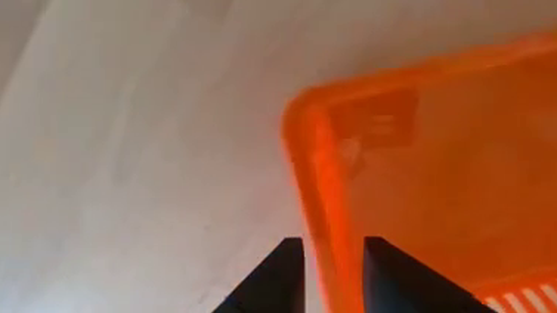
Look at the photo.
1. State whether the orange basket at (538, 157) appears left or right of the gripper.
right
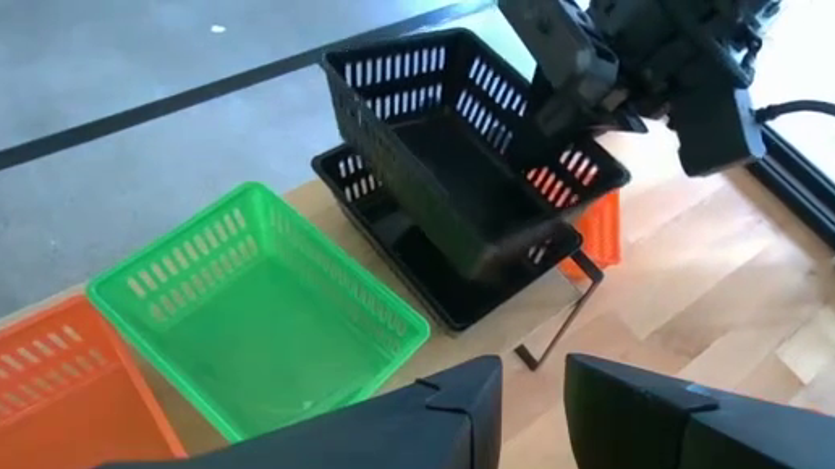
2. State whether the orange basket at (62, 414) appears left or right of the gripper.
left
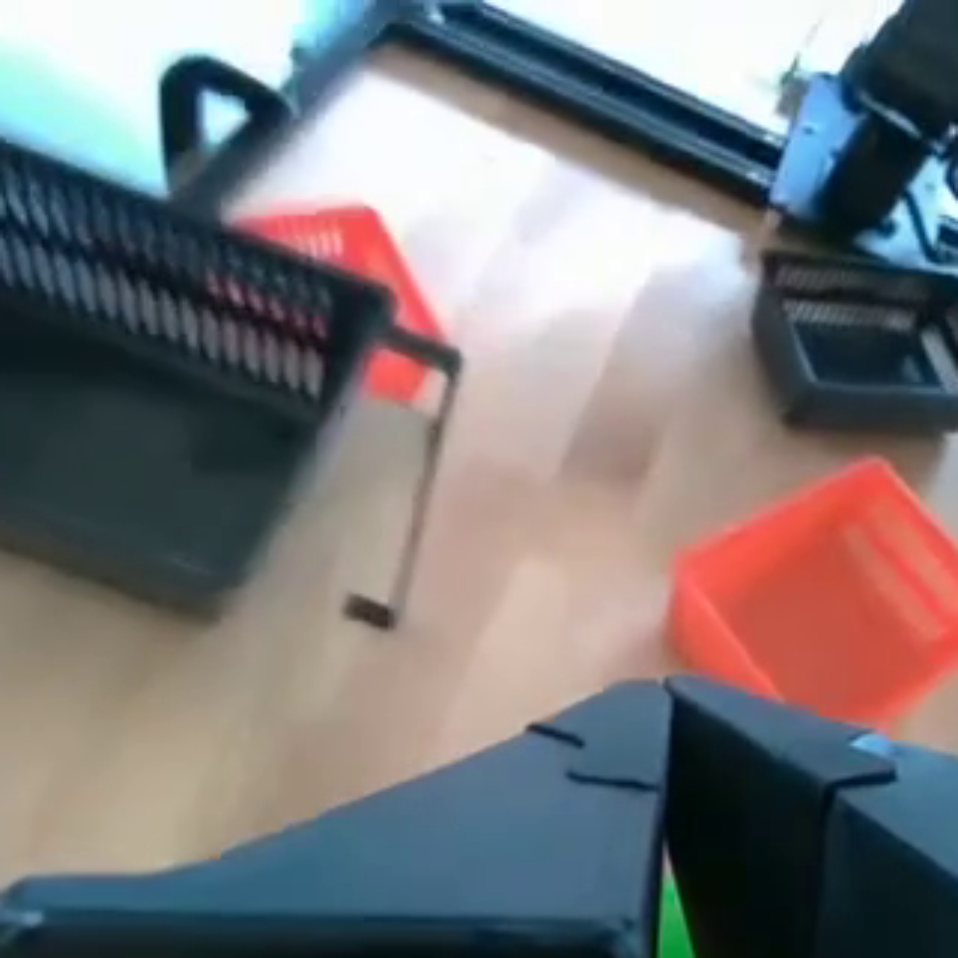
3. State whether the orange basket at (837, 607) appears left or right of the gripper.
right
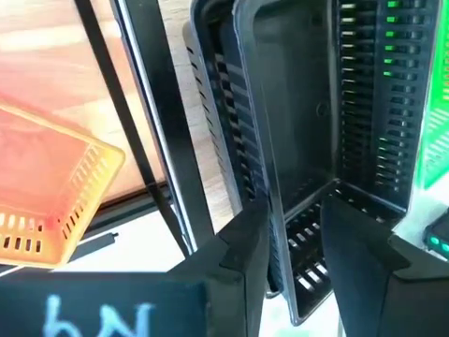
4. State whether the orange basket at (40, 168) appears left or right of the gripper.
left
